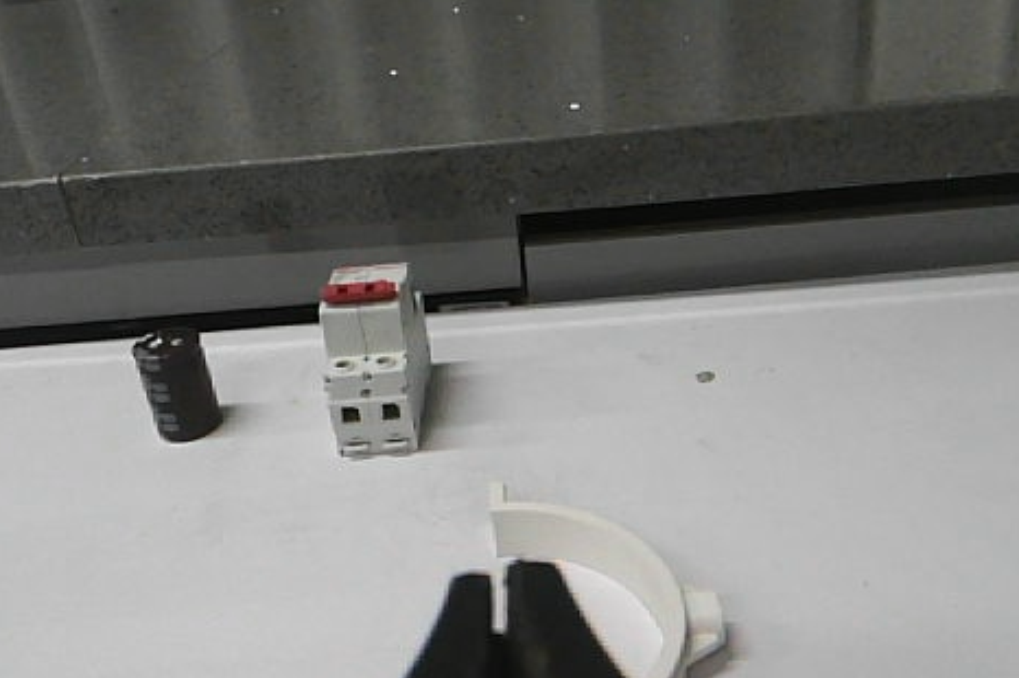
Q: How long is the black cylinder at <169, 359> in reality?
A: 51 mm
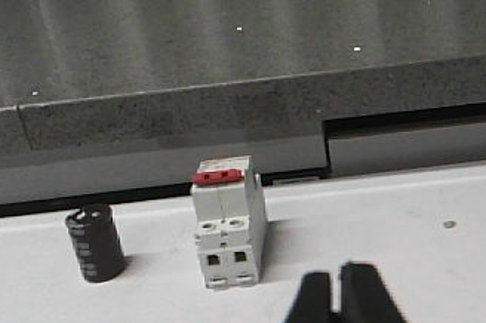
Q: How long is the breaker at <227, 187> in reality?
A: 83 mm
